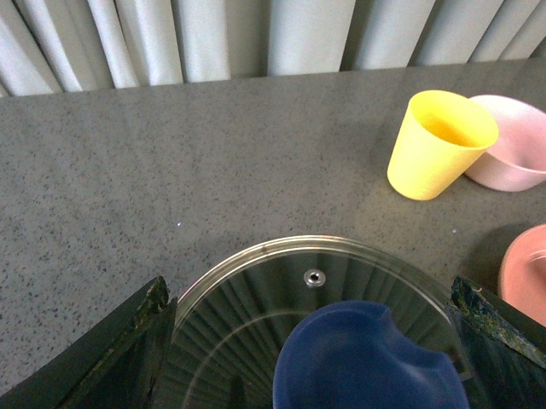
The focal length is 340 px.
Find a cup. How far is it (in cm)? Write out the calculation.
Pixel: (448, 129)
Edges: (406, 113), (462, 172)
Size in the image = sqrt((462 - 406)^2 + (172 - 113)^2) = 81 px
Physical size ≈ 7.2 cm
Distance from the camera = focal length * physical size / size in the image = 340 * 7.2 / 81 = 30.2 cm
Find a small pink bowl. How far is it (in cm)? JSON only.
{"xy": [513, 165], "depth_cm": 32.0}
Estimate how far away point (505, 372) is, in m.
0.079
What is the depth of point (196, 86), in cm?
42.2
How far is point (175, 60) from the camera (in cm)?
39.8
